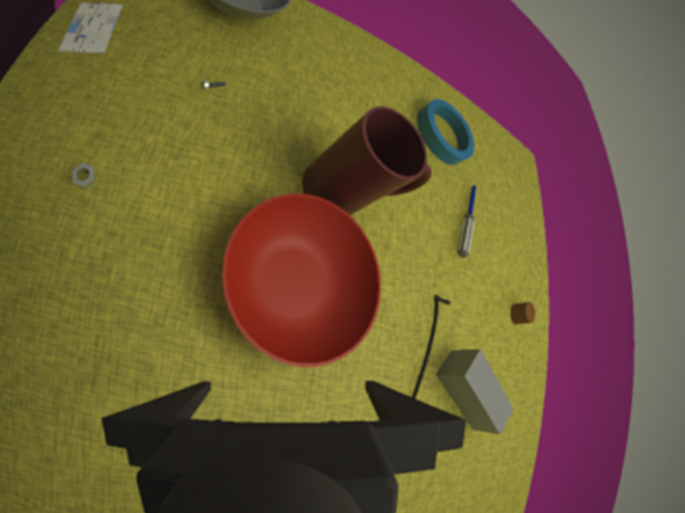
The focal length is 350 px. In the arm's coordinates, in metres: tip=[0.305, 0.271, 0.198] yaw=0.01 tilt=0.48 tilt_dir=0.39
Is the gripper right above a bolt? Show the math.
Bolt: pixel (211, 84)
Where the gripper would land: (226, 365)
Gap right in the picture ≈ -0.030 m
Gap up in the picture ≈ 0.272 m
Picture right, in the arm's axes = (cos(yaw), sin(yaw)) = (cos(0.01), sin(0.01)) = (1.000, 0.010)
Picture up, in the arm's axes = (-sin(yaw), cos(yaw)) = (-0.010, 1.000)
Move = gap right × picture right + gap up × picture up = -0.030 × (1.000, 0.010) + 0.272 × (-0.010, 1.000) = (-0.033, 0.272) m
Goal = tip + move = (0.305, 0.271) + (-0.033, 0.272) = (0.272, 0.543) m
Length of the move = √((-0.033)² + 0.272²) = 0.274 m
Lined up (within 0.02 m)? 0.274 ≥ 0.02, so no
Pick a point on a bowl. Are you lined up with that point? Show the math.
Bowl: pixel (302, 280)
Where the gripper would land: (226, 365)
Gap right in the picture ≈ 0.071 m
Gap up in the picture ≈ 0.076 m
Picture right, in the arm's axes = (cos(yaw), sin(yaw)) = (cos(0.01), sin(0.01)) = (1.000, 0.010)
Picture up, in the arm's axes = (-sin(yaw), cos(yaw)) = (-0.010, 1.000)
Move = gap right × picture right + gap up × picture up = 0.071 × (1.000, 0.010) + 0.076 × (-0.010, 1.000) = (0.070, 0.077) m
Goal = tip + move = (0.305, 0.271) + (0.070, 0.077) = (0.375, 0.348) m
Length of the move = √(0.070² + 0.077²) = 0.104 m
Lined up (within 0.02 m)? 0.104 ≥ 0.02, so no
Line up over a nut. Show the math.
Nut: pixel (81, 171)
Where the gripper would land: (226, 365)
Gap right in the picture ≈ -0.137 m
Gap up in the picture ≈ 0.158 m
Picture right, in the arm's axes = (cos(yaw), sin(yaw)) = (cos(0.01), sin(0.01)) = (1.000, 0.010)
Picture up, in the arm's axes = (-sin(yaw), cos(yaw)) = (-0.010, 1.000)
Move = gap right × picture right + gap up × picture up = -0.137 × (1.000, 0.010) + 0.158 × (-0.010, 1.000) = (-0.139, 0.157) m
Goal = tip + move = (0.305, 0.271) + (-0.139, 0.157) = (0.166, 0.428) m
Length of the move = √((-0.139)² + 0.157²) = 0.210 m
Lined up already (within 0.02 m)? 0.210 ≥ 0.02, so no
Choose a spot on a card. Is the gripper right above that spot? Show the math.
Card: pixel (91, 27)
Where the gripper would land: (226, 365)
Gap right in the picture ≈ -0.182 m
Gap up in the picture ≈ 0.341 m
Picture right, in the arm's axes = (cos(yaw), sin(yaw)) = (cos(0.01), sin(0.01)) = (1.000, 0.010)
Picture up, in the arm's axes = (-sin(yaw), cos(yaw)) = (-0.010, 1.000)
Move = gap right × picture right + gap up × picture up = -0.182 × (1.000, 0.010) + 0.341 × (-0.010, 1.000) = (-0.185, 0.339) m
Goal = tip + move = (0.305, 0.271) + (-0.185, 0.339) = (0.120, 0.610) m
Length of the move = √((-0.185)² + 0.339²) = 0.386 m
Lined up (within 0.02 m)? 0.386 ≥ 0.02, so no
